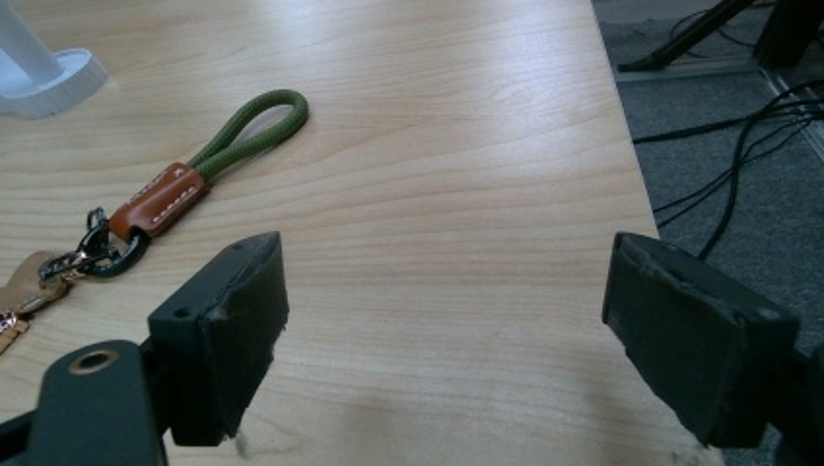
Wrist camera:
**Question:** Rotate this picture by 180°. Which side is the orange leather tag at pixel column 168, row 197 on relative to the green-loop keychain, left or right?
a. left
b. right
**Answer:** a

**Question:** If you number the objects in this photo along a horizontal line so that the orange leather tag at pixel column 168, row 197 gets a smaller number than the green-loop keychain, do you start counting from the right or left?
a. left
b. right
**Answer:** b

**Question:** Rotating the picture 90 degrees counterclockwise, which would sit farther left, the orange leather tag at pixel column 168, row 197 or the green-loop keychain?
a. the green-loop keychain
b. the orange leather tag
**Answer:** b

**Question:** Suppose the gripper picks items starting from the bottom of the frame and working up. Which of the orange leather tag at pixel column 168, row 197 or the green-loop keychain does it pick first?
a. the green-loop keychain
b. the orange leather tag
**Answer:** a

